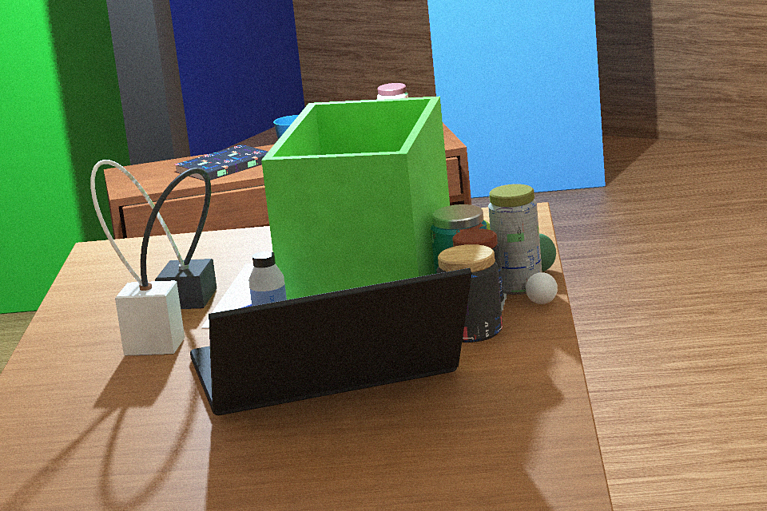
Is the ball at (541, 288) at less than 4 feet from the camera? Yes or no? no
Say the depth of the laptop at (333, 342). (Unit: feet) 7 feet
If I'm looking through this camera, how far away is the jar at (481, 289), in feet? 8 feet
pixel (68, 191) further from lens than pixel (423, 270)
Yes or no? yes
camera distance: pixel (320, 258) less than pixel (575, 473)? Yes or no? no
Find the depth of pixel (216, 281). (Unit: feet) 9 feet
Give the depth of pixel (429, 272) relative to the camera. (Unit: feet) 8 feet
distance camera pixel (180, 303)
(Unit: feet) 8 feet
